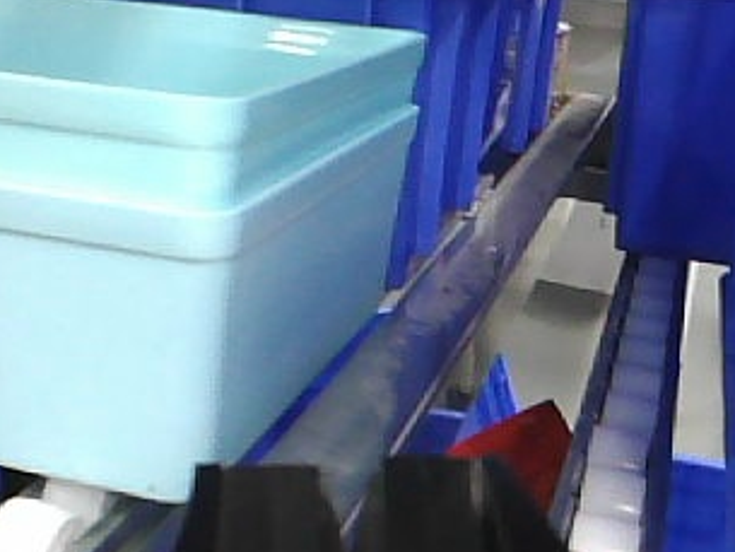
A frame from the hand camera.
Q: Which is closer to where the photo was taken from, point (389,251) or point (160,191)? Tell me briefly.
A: Of point (160,191) and point (389,251), the one nearer the lens is point (160,191).
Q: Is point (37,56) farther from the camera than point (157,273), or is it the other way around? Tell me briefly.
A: For point (37,56) versus point (157,273), the deeper object is point (37,56).
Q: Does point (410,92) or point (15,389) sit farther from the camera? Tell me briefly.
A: For point (410,92) versus point (15,389), the deeper object is point (410,92).
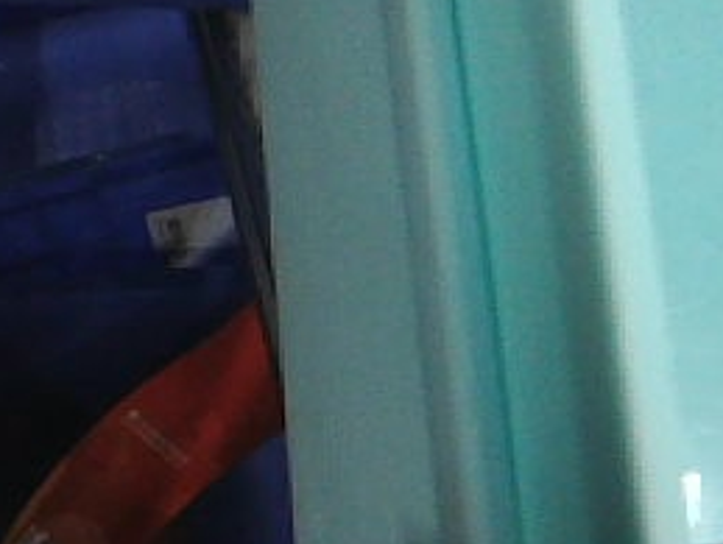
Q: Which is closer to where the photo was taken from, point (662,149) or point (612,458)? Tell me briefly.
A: Of point (612,458) and point (662,149), the one nearer the lens is point (612,458).
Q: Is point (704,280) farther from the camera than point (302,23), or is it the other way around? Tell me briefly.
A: For point (704,280) versus point (302,23), the deeper object is point (704,280).
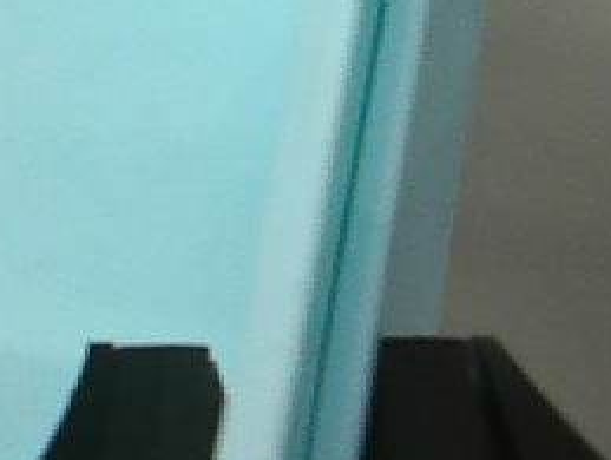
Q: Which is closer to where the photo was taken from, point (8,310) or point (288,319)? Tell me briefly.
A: Of point (288,319) and point (8,310), the one nearer the lens is point (288,319).
